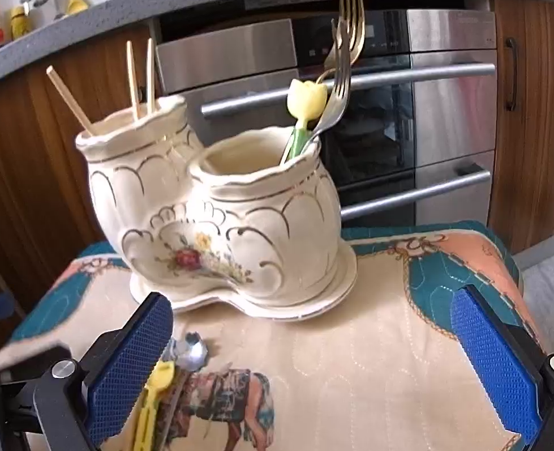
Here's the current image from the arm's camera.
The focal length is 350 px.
Depth to the spot at (x=268, y=335), please. Round it. Don't use digits.
Answer: twenty-three centimetres
Tell me the depth offset from the spot at (x=447, y=439) to the spot at (x=538, y=89). Round it. Don't use digits.
Answer: forty-one centimetres
Let me know the depth of the spot at (x=269, y=177). Round it. Don't use digits.
Answer: eighteen centimetres
Based on this photo, what's the distance between the spot at (x=65, y=199) and the spot at (x=268, y=335)? Round it. Don't use digits.
Answer: forty-six centimetres
Camera distance of the spot at (x=65, y=199)? Round it. Don't use digits.
Answer: fifty-one centimetres
What is the depth value of the spot at (x=325, y=160)? Round it. Don't use digits.
Answer: fifty-six centimetres
